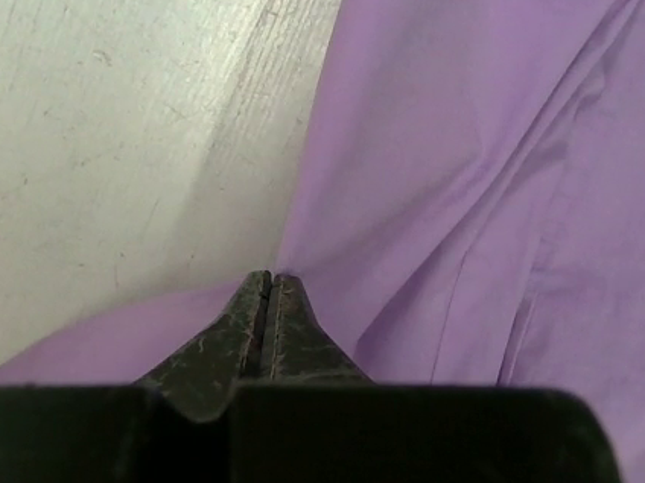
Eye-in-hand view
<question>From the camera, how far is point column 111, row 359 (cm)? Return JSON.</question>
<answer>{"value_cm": 25.7}</answer>
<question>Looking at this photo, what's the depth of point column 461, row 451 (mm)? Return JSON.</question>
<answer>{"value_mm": 32}</answer>
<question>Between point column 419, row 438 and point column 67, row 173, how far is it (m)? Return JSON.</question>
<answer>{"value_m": 0.243}</answer>
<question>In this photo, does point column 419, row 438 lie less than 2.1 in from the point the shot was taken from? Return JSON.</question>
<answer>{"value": true}</answer>
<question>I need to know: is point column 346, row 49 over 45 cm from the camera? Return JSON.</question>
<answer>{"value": false}</answer>
